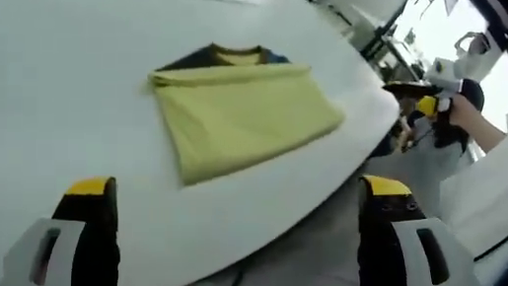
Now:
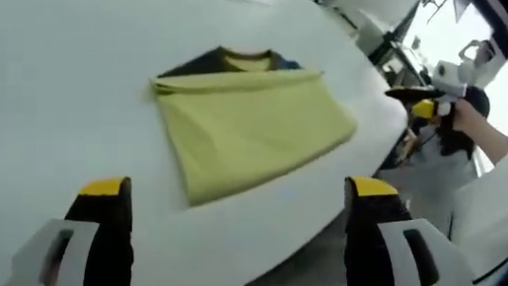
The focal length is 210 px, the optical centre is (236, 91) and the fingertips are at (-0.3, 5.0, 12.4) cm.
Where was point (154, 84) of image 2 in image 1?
[153, 77]
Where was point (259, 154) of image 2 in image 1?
[249, 140]
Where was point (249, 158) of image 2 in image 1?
[239, 142]
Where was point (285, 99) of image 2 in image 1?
[274, 90]
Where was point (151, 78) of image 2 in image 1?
[149, 72]
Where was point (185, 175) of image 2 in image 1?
[180, 156]
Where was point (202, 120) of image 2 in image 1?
[196, 111]
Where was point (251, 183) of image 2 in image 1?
[241, 165]
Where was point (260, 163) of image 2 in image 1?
[251, 147]
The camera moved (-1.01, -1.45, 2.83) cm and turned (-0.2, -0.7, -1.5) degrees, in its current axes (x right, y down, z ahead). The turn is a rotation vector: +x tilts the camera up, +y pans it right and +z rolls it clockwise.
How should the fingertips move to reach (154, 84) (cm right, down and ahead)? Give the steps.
Same point in image 1: (153, 77)
Lens distortion: small
Without the rotation = (153, 77) rotated by (0.2, 0.7, 1.5) degrees = (156, 74)
Shift in y = 74 - 84 = -10 px
Pixels from centre = 74 - 91 = -17 px
Depth = (focal length · move down - pixels from centre · move ahead) / shift = (210 · (-1.45) - (-17) · 2.83) / (-10) = (-304.5 - (-48.11)) / (-10) = -256.39 / (-10) = 25.6 cm
Right of the camera ≈ -10.5 cm
Down from the camera ≈ -0.9 cm
Offset = (right, down, depth) - fingertips = (-10.5, -0.9, 25.6) - (-0.3, 5.0, 12.4) = (-10.2, -5.9, 13.2) cm
Would closing now pinch that exact spot? no
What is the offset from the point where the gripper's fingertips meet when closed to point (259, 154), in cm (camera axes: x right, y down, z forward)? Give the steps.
Same point in image 1: (249, 140)
Lens distortion: too large to triangulate
Depth ≈ 26.3 cm
Right of the camera ≈ 3.0 cm
Down from the camera ≈ 8.1 cm
Offset = (right, down, depth) - fingertips = (3.0, 8.1, 26.3) - (-0.3, 5.0, 12.4) = (3.3, 3.1, 13.9) cm
Would closing now pinch that exact spot? no
